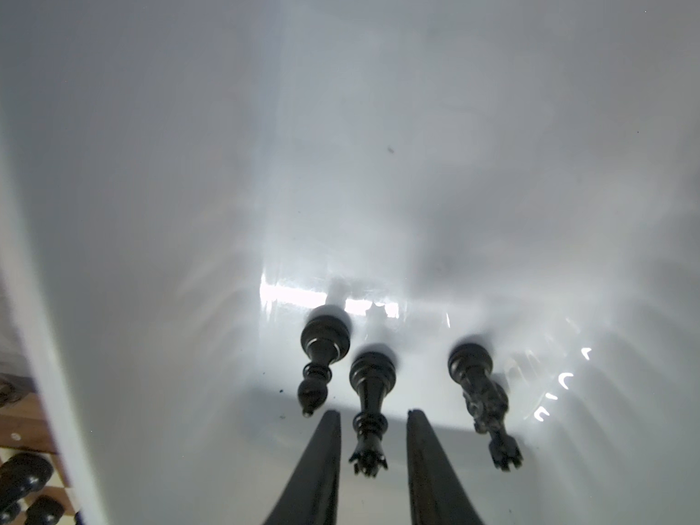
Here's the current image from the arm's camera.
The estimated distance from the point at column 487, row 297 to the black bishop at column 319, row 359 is 6.7 centimeters.
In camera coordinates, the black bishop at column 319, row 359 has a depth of 11.7 centimeters.
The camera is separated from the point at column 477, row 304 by 11.7 centimeters.
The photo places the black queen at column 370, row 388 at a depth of 12.3 centimeters.
